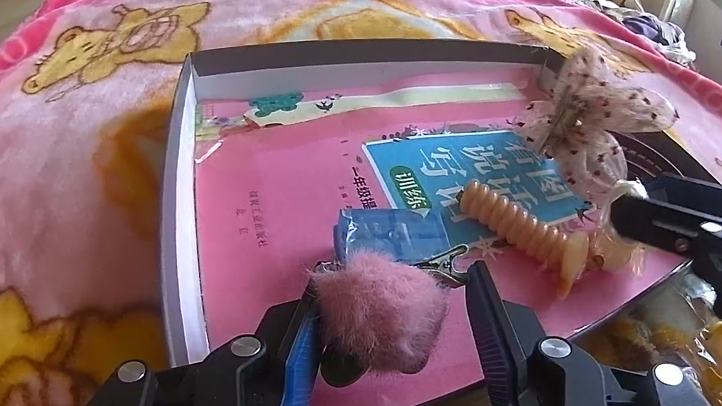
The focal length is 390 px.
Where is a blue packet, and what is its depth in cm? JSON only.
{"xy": [387, 232], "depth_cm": 14.6}
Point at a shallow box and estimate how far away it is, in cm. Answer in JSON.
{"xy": [180, 181], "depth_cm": 14.8}
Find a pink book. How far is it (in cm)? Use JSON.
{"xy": [285, 207], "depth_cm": 18.1}
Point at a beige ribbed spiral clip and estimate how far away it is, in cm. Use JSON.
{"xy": [517, 229], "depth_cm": 17.5}
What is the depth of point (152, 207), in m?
0.164
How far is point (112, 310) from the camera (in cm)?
12.1
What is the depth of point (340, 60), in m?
0.266
